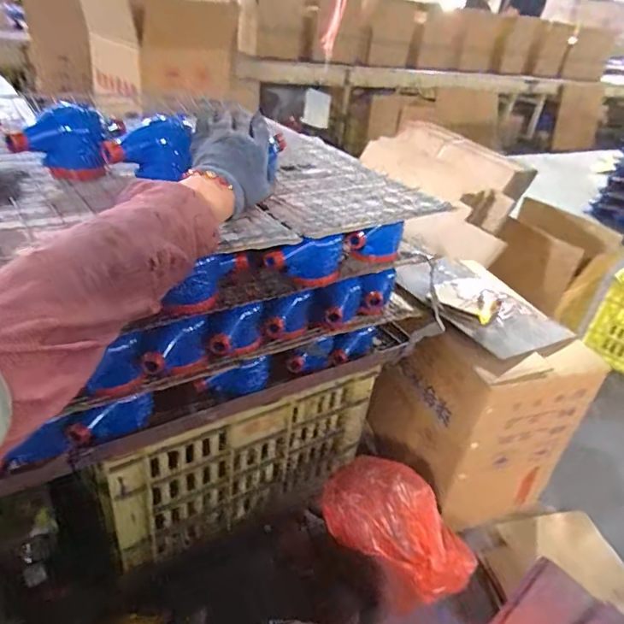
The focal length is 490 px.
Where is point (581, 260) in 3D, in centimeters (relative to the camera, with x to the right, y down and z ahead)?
(93.0, -17.8, 167.5)

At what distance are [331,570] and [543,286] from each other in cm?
129.7

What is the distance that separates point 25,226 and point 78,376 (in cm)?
26.7

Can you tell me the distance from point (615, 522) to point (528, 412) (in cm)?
59.4

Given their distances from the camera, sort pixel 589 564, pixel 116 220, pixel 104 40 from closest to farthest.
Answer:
pixel 116 220
pixel 589 564
pixel 104 40

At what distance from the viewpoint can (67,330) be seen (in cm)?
32.2

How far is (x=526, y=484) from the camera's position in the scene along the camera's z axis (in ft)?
3.68

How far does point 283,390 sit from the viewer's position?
0.78m

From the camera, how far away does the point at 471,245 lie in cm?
159.8

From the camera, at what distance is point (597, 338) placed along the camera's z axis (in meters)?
1.87

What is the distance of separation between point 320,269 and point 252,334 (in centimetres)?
13.4

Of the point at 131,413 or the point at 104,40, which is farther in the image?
the point at 104,40

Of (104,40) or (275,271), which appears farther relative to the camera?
(104,40)

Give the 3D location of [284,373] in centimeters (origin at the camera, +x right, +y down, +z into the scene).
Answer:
(-4.4, 9.8, 76.5)

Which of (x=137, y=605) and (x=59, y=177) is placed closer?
(x=59, y=177)

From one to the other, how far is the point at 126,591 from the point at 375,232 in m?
0.76

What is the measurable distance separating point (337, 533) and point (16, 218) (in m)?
0.73

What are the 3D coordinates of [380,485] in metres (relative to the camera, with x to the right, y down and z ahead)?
(0.120, 0.304, 0.849)

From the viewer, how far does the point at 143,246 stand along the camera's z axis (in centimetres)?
39.3

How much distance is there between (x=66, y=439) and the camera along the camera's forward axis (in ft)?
1.94

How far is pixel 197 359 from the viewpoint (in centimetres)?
64.6

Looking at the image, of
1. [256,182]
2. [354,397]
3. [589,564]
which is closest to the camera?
[256,182]

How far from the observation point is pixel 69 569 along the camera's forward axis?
828 millimetres
